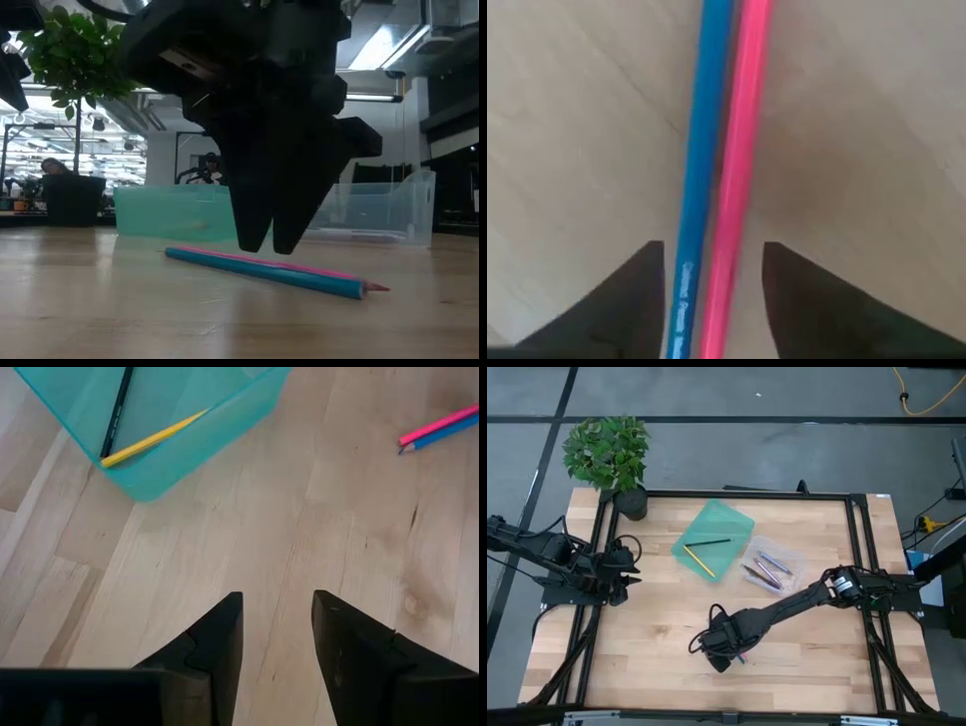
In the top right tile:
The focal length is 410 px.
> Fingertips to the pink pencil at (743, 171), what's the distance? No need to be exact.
3 cm
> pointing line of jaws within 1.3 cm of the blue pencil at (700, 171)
no
